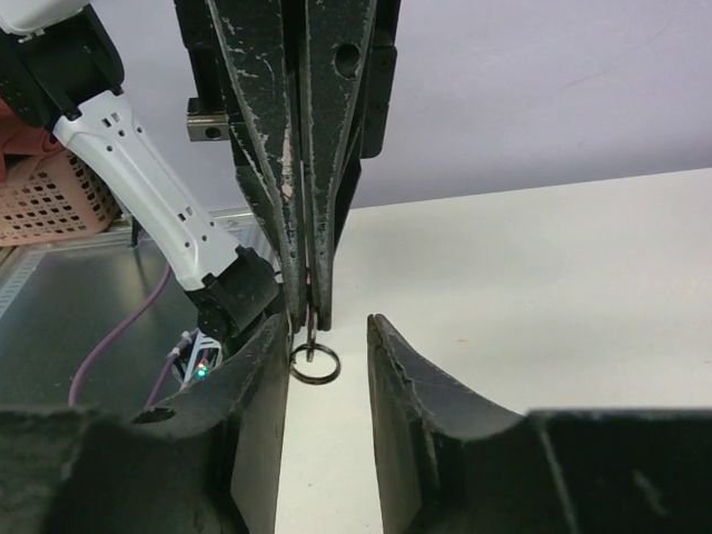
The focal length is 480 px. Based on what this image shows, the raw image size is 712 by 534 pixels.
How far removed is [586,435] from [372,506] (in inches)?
18.03

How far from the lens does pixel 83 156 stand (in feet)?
1.365

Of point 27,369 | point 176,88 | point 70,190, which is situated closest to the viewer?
point 27,369

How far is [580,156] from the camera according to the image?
0.767m

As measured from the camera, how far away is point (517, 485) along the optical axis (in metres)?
0.046

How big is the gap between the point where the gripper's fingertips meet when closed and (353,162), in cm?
7.4

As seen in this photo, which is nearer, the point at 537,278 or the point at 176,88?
the point at 537,278

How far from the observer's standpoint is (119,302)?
0.694 meters

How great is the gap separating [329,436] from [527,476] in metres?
0.484

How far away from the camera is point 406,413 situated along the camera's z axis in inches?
3.45

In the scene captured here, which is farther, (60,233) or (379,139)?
(60,233)

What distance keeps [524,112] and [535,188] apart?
0.116 meters

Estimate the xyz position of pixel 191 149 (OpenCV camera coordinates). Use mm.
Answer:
(-263, -188, 756)

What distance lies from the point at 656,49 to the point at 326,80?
700 mm

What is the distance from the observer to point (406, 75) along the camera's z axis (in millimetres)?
676

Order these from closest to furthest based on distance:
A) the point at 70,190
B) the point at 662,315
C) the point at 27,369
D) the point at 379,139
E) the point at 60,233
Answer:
the point at 379,139 < the point at 662,315 < the point at 27,369 < the point at 70,190 < the point at 60,233

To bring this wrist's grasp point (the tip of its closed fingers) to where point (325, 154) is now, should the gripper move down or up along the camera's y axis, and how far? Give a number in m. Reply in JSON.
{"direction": "up", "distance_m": 0.050}

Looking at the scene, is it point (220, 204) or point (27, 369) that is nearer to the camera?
point (27, 369)

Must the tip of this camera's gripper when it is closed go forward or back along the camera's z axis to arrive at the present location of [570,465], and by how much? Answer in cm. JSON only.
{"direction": "back", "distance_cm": 11.2}

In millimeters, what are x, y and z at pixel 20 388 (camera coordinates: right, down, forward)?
(-434, 157, 595)

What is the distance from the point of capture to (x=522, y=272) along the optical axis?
0.632m

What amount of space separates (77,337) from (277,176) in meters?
0.642

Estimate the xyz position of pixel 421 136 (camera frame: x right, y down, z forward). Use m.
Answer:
(0.099, -0.200, 0.744)

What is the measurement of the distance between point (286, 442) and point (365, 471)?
9.0 cm

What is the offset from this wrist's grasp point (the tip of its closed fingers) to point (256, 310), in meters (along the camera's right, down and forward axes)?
(-0.096, 0.029, 0.352)

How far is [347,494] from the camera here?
453 mm

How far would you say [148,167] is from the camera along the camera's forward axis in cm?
43.4
